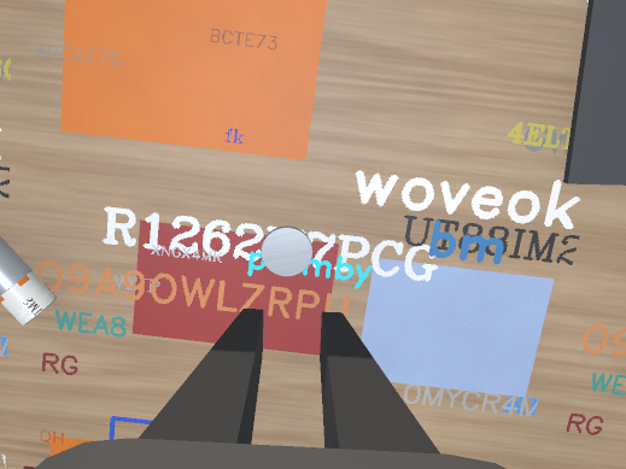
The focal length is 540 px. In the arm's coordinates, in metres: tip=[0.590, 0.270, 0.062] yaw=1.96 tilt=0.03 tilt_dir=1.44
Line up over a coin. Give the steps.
Coin: pixel (286, 251)
Spot straight below the gripper: (290, 292)
Error right in the picture ≈ -0.002 m
Error up in the picture ≈ 0.016 m
Picture right, in the arm's axes = (cos(yaw), sin(yaw)) = (cos(1.96), sin(1.96)) = (-0.379, 0.925)
Picture up, in the arm's axes = (-sin(yaw), cos(yaw)) = (-0.925, -0.379)
Move = error right * picture right + error up * picture up = -0.002 * (-0.379, 0.925) + 0.016 * (-0.925, -0.379) = (-0.014, -0.008) m
New position = tip + move = (0.590, 0.270) + (-0.014, -0.008) = (0.576, 0.262) m
Distance to move = sqrt((-0.014)^2 + (-0.008)^2) = 0.016 m
Already lined up (within 0.02 m)? 0.016 < 0.02, so yes
